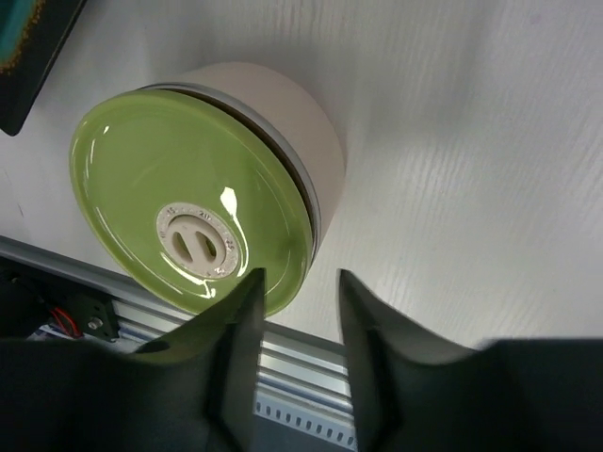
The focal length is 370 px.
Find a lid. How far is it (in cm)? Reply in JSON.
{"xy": [183, 193], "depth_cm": 15.8}
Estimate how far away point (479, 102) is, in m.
0.168
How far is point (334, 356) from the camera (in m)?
0.306
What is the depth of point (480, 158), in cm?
18.1
